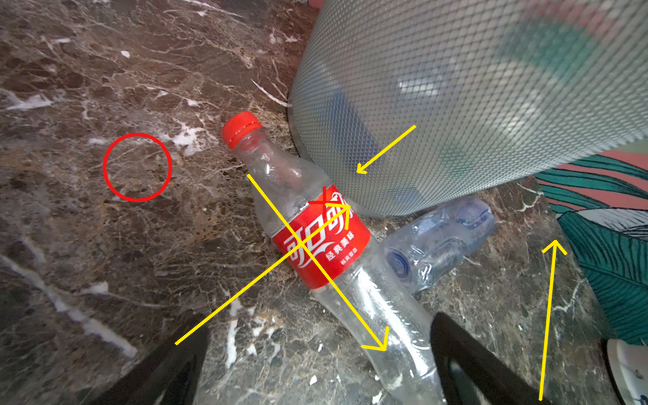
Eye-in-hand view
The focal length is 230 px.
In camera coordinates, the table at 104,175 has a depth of 15.6 centimeters.
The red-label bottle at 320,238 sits 14.9 centimeters from the camera.
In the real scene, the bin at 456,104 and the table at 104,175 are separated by 22.7 centimeters, point to point.
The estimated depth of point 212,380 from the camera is 14.4 centimeters.
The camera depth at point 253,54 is 25.8 centimeters.
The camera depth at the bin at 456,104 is 12.7 centimeters.
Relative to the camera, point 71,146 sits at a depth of 15.3 centimeters.
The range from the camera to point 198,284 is 15.8 centimeters.
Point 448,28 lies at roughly 10.6 centimeters from the camera.
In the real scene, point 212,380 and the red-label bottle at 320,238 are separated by 10.8 centimeters, point to point.
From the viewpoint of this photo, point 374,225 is 25.1 centimeters away.
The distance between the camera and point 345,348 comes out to 18.9 centimeters.
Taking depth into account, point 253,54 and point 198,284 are 23.0 centimeters apart.
